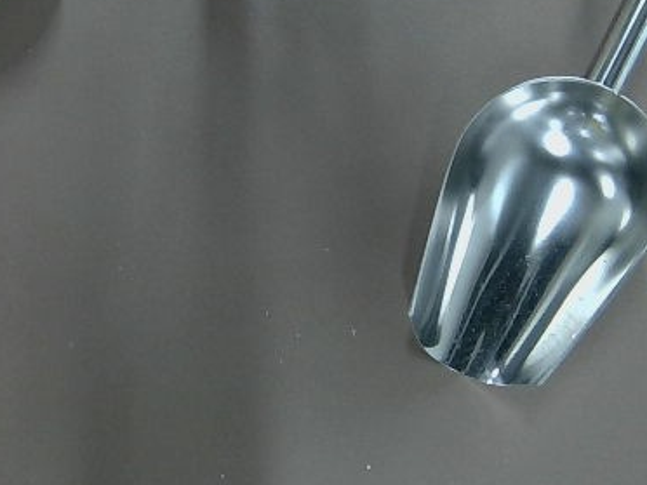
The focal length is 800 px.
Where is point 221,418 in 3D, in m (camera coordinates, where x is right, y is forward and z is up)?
(-0.050, 0.396, -0.085)

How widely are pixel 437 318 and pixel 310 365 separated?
66 millimetres

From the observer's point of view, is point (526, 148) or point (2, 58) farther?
point (2, 58)

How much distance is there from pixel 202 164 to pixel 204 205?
0.071ft

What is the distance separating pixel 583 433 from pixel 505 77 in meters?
0.179

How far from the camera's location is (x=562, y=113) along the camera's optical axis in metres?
0.369

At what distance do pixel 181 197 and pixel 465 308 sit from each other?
0.493 ft

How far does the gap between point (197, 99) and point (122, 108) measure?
0.039 metres

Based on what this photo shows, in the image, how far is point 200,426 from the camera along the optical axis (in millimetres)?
396

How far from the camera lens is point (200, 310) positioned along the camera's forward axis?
40.1 cm

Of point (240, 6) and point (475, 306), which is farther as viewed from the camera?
point (240, 6)

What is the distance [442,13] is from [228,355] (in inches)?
8.18

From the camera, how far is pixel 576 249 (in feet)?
1.223

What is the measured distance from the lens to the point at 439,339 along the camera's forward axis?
0.386 meters

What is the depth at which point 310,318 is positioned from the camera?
40.1 cm

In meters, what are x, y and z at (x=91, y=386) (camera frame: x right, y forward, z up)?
(-0.114, 0.398, -0.071)

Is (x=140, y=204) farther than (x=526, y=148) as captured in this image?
Yes

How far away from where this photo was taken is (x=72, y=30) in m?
0.416

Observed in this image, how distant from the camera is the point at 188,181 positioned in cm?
40.8

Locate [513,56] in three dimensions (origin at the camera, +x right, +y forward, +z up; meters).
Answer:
(0.098, 0.414, 0.096)

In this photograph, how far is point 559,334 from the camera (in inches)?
14.83
